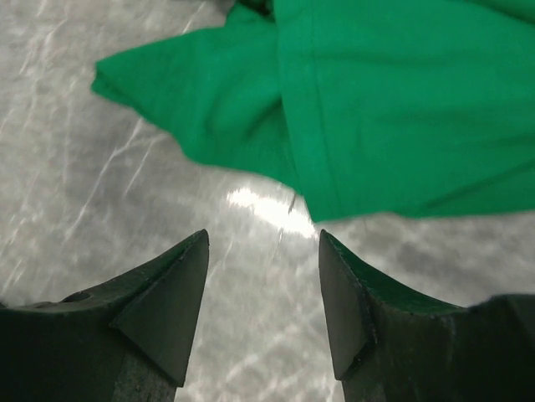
[INFO] distance from camera to the cloth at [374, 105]: 16.1 centimeters.
[INFO] L/R offset from the fingertips to the cloth: 5.4 centimeters to the right.
